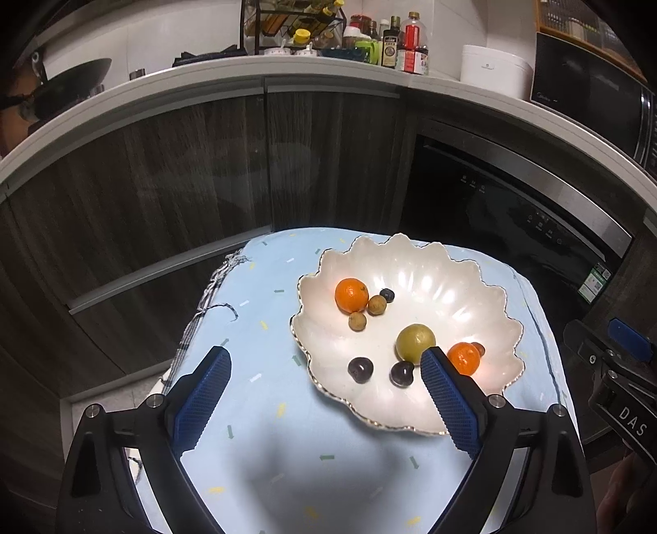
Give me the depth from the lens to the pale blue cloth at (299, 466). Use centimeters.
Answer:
I'd estimate 19.9 centimeters.
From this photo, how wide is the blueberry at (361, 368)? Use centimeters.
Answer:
It measures about 2.7 centimeters.
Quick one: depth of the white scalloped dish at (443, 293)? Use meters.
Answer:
0.346 meters, roughly.
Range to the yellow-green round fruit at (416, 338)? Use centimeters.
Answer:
26.2 centimeters.
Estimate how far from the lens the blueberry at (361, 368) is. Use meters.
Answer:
Somewhere near 0.257 meters.
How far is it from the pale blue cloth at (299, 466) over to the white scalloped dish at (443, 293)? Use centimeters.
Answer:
Estimated: 29.6 centimeters.
